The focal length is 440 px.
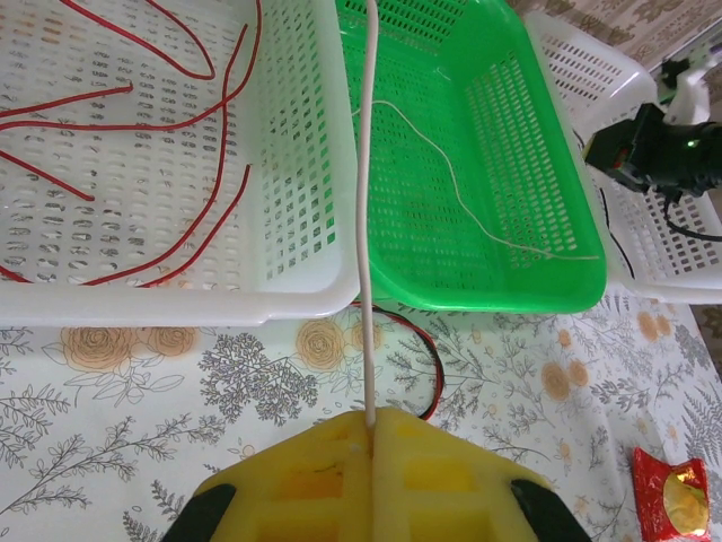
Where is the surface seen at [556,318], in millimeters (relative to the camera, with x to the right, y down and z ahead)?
(212, 52, 485)

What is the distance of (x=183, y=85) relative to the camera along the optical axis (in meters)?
0.353

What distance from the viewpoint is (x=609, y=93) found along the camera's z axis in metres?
0.627

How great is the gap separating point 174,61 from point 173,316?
0.855ft

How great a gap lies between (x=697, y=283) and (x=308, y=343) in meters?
0.495

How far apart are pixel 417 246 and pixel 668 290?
24.3 centimetres

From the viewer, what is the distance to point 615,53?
1.896ft

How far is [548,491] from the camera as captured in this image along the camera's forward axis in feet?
0.201

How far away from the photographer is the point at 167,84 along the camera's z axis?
34.7 cm

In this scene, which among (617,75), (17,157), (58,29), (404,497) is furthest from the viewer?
(617,75)

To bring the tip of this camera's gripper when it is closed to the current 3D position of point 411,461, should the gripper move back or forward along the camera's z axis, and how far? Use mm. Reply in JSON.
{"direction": "back", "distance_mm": 22}

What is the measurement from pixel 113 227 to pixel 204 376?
0.382ft

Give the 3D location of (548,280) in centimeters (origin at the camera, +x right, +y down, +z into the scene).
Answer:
(17.4, 0.8, 41.5)

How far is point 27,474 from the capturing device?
0.229 meters

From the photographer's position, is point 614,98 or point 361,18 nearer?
point 361,18

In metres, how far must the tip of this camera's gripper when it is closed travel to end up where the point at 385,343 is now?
0.274

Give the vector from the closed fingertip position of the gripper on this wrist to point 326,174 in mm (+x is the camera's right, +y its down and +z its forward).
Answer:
(-26, -97, 188)

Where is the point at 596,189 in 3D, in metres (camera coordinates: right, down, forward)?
(0.331, -0.118, 0.624)

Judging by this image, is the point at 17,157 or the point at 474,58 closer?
the point at 17,157

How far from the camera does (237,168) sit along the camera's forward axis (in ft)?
1.144

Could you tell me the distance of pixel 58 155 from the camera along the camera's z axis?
28.8cm

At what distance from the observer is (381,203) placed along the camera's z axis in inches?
16.35

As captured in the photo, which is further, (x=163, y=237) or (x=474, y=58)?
(x=474, y=58)

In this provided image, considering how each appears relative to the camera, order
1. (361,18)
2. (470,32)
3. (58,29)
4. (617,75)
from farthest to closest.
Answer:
1. (617,75)
2. (470,32)
3. (361,18)
4. (58,29)

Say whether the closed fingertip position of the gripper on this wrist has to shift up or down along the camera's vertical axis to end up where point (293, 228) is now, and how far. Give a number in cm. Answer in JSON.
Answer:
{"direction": "up", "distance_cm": 6.4}

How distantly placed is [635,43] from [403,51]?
0.408 metres

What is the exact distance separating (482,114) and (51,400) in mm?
480
